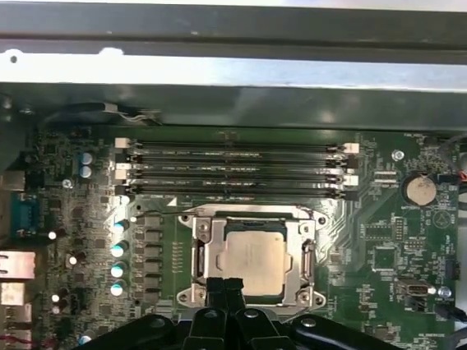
width across the coin battery ... 2 cm.
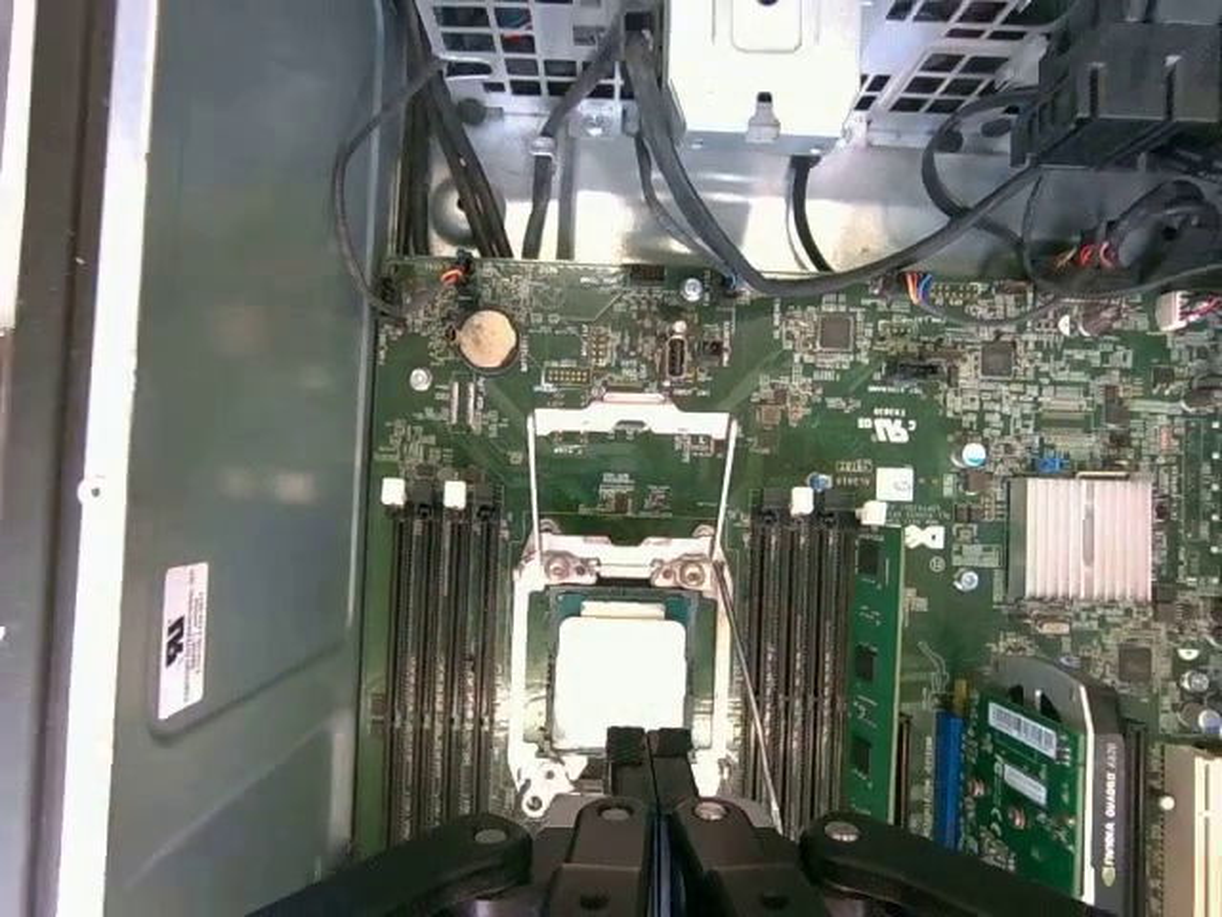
width across the heatsink ... 5 cm.
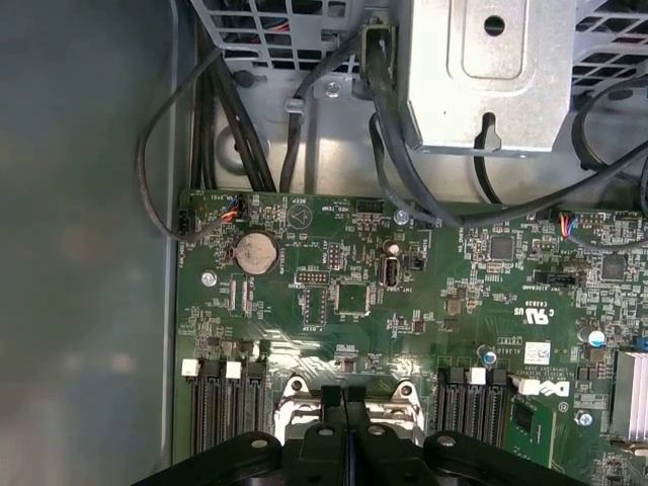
width across the round coin battery ... 2 cm.
